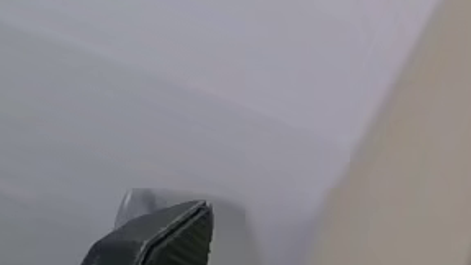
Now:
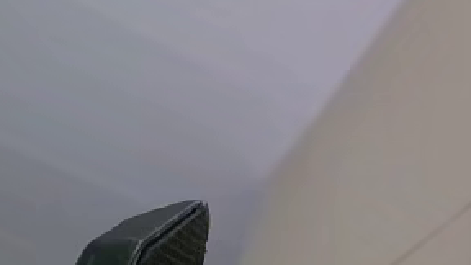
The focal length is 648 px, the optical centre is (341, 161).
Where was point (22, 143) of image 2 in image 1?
[91, 189]
